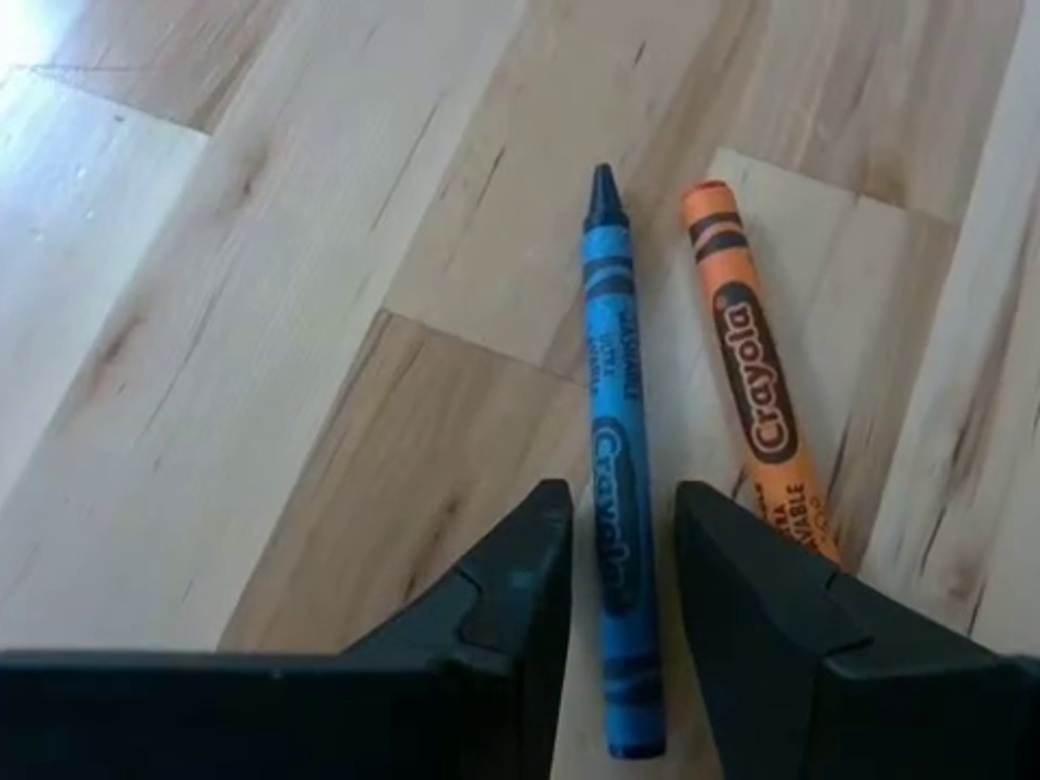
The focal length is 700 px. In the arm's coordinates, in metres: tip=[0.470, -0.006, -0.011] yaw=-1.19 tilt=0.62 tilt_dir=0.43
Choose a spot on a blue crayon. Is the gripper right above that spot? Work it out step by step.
Blue crayon: pixel (609, 412)
Where the gripper would land: (632, 518)
Error right in the picture ≈ -0.004 m
Error up in the picture ≈ 0.015 m
Picture right, in the arm's axes = (cos(yaw), sin(yaw)) = (cos(-1.19), sin(-1.19)) = (0.372, -0.928)
Picture up, in the arm's axes = (-sin(yaw), cos(yaw)) = (0.928, 0.372)
Move = error right × picture right + error up × picture up = -0.004 × (0.372, -0.928) + 0.015 × (0.928, 0.372) = (0.012, 0.009) m
New position = tip + move = (0.470, -0.006) + (0.012, 0.009) = (0.482, 0.003) m
Length of the move = √(0.012² + 0.009²) = 0.015 m
Lined up (within 0.02 m)? 0.015 < 0.02, so yes
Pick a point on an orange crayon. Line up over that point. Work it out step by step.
Orange crayon: pixel (757, 391)
Where the gripper would land: (632, 518)
Error right in the picture ≈ 0.019 m
Error up in the picture ≈ 0.018 m
Picture right, in the arm's axes = (cos(yaw), sin(yaw)) = (cos(-1.19), sin(-1.19)) = (0.372, -0.928)
Picture up, in the arm's axes = (-sin(yaw), cos(yaw)) = (0.928, 0.372)
Move = error right × picture right + error up × picture up = 0.019 × (0.372, -0.928) + 0.018 × (0.928, 0.372) = (0.024, -0.011) m
New position = tip + move = (0.470, -0.006) + (0.024, -0.011) = (0.494, -0.017) m
Length of the move = √(0.024² + (-0.011)²) = 0.026 m
Already lined up (within 0.02 m)? 0.026 ≥ 0.02, so no
